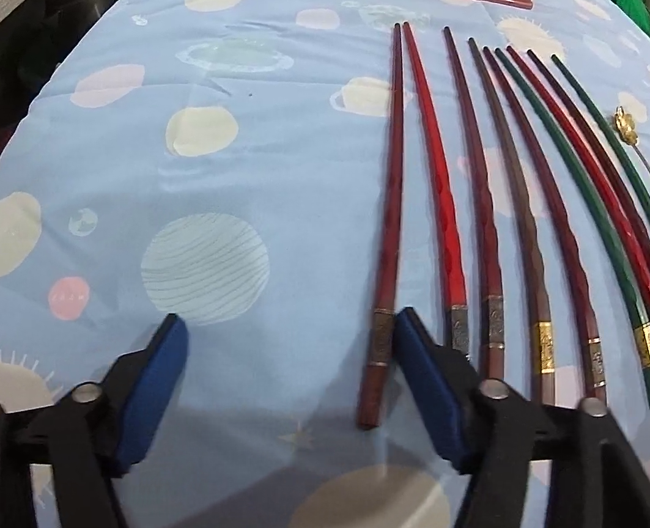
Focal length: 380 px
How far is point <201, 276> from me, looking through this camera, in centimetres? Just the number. 13.1
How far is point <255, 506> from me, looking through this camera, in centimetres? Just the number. 9.8
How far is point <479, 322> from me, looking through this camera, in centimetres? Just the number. 13.0
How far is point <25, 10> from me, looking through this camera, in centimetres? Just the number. 36.1
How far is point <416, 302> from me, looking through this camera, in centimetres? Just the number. 13.2
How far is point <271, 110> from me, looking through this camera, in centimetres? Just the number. 16.9
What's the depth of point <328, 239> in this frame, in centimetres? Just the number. 14.1
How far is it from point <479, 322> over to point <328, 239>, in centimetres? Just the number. 6.5
